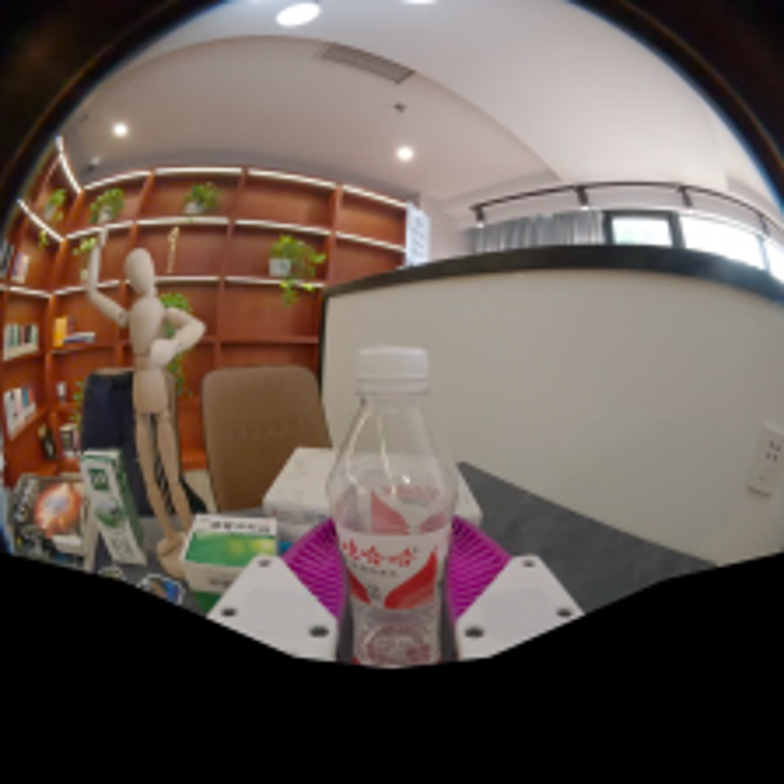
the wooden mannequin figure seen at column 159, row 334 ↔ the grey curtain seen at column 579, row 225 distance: 2747 millimeters
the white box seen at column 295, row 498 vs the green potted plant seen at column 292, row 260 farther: the green potted plant
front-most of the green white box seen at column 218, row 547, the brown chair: the green white box
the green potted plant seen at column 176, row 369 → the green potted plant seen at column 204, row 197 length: 1218 millimeters
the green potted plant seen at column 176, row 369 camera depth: 1643 millimeters
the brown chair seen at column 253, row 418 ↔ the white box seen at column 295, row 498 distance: 622 millimeters
